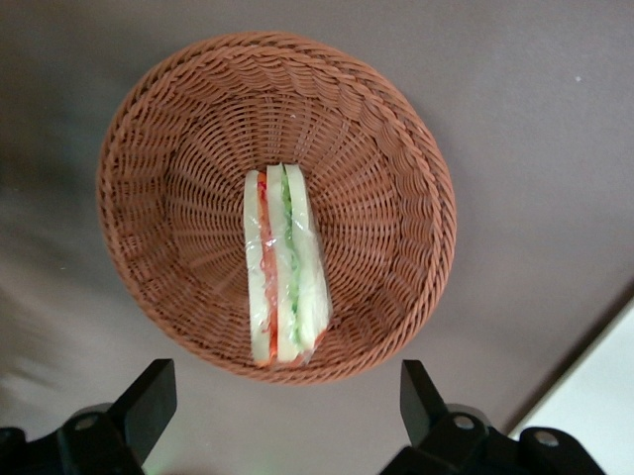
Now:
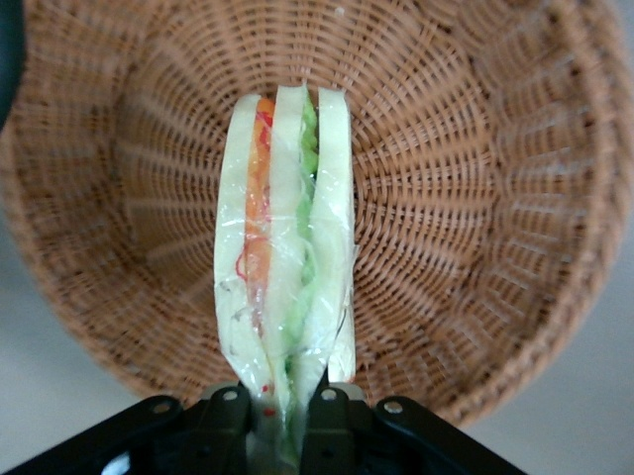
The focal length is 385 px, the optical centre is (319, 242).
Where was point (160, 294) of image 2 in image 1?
[200, 289]
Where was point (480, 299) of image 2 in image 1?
[398, 278]
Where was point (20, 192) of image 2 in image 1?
[115, 235]
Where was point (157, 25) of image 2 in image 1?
[186, 128]
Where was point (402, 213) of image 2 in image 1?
[344, 229]
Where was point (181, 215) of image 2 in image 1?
[209, 239]
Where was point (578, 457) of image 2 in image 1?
[484, 378]
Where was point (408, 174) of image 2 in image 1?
[343, 207]
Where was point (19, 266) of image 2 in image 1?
[105, 278]
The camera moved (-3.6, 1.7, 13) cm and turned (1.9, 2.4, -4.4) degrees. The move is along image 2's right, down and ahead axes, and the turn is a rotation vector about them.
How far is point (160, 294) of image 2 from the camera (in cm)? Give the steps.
Same point in image 1: (200, 289)
Lens distortion: small
With the camera's turn undone = (200, 289) rotated by (-1.9, -2.4, 4.4) degrees = (178, 293)
Disparity in x = 178 - 160 = 18 px
Pixels from centre = 178 - 319 = -141 px
Depth = (focal length * move right - pixels from centre * move ahead) / disparity = (385 * (-3.6) - (-141) * 13) / 18 = (-1386 - (-1833)) / 18 = 447 / 18 = 24.8 cm
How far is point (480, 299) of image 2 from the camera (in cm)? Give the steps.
Same point in image 1: (398, 278)
Lens distortion: small
With the camera's turn undone = (398, 278) rotated by (-1.9, -2.4, 4.4) degrees = (378, 296)
Disparity in x = 378 - 480 = -102 px
Pixels from centre = 378 - 319 = 59 px
Depth = (focal length * move right - pixels from centre * move ahead) / disparity = (385 * (-3.6) - 59 * 13) / (-102) = (-1386 - 767) / (-102) = -2153 / (-102) = 21.1 cm
